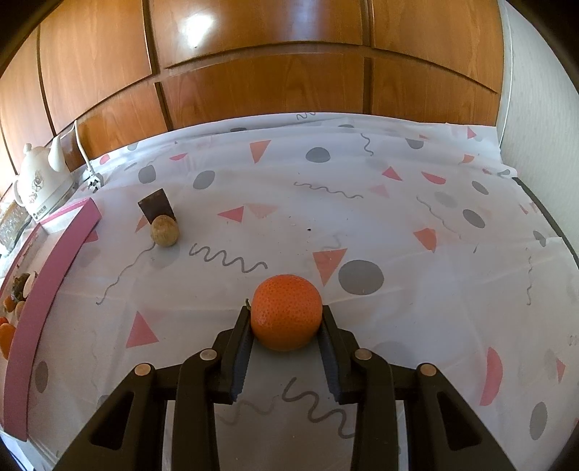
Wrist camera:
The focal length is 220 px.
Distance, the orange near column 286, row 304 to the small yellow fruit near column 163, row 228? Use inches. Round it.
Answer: It comes to 5 in.
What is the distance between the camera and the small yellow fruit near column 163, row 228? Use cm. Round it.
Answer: Depth: 16 cm.
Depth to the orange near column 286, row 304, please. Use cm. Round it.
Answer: Roughly 10 cm.
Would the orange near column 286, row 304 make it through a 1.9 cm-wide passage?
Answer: No.
